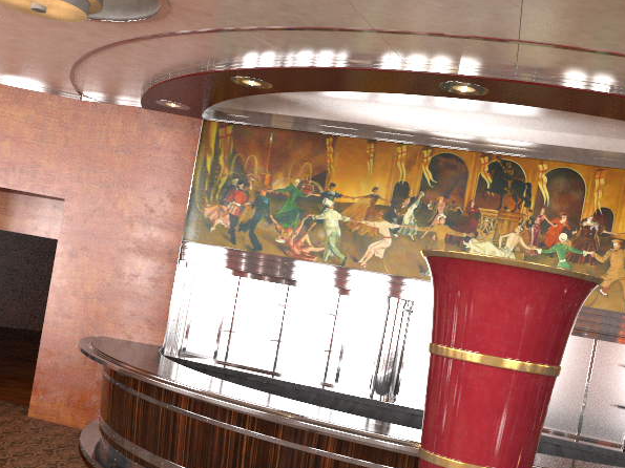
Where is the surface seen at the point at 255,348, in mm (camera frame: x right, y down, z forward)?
(-611, 1239, 9960)

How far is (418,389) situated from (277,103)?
131 inches

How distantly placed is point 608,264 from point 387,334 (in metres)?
2.20

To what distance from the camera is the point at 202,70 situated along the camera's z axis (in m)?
7.88

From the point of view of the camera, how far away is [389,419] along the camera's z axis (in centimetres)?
903

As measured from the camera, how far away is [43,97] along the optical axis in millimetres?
10244

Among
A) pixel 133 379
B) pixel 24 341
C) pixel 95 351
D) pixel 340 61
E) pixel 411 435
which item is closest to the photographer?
pixel 411 435

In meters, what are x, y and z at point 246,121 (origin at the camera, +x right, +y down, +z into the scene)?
(-0.71, -1.19, 9.98)

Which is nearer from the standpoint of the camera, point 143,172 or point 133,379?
point 133,379

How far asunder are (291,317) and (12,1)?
4.76 metres

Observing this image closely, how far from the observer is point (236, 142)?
1006 cm

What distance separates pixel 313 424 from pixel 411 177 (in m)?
3.88

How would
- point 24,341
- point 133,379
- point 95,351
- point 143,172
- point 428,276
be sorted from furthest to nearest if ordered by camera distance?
1. point 24,341
2. point 143,172
3. point 428,276
4. point 95,351
5. point 133,379

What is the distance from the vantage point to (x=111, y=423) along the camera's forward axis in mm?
8226

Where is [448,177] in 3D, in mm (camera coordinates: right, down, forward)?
(1337, -548, 9381)

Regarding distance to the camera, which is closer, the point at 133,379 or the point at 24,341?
the point at 133,379

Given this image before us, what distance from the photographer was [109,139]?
10.2m

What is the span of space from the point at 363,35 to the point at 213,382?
299cm

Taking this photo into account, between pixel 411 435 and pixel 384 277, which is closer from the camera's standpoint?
pixel 411 435

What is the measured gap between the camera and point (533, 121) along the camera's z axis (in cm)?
878

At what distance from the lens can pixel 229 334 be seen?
10.0 metres

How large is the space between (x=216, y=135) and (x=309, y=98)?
1.25 meters

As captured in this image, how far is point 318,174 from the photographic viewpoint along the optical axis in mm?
9762
